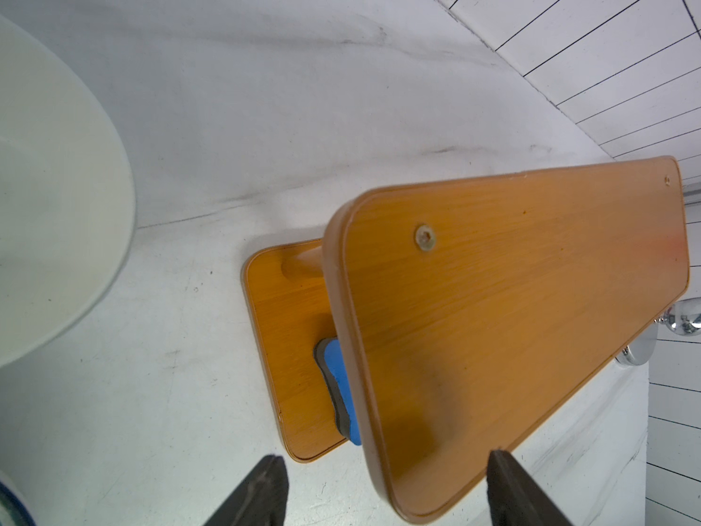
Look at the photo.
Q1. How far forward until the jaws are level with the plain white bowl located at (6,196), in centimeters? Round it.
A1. 8

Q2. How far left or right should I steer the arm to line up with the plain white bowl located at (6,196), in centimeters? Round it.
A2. 17 to the left

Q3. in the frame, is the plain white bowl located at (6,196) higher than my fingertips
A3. yes

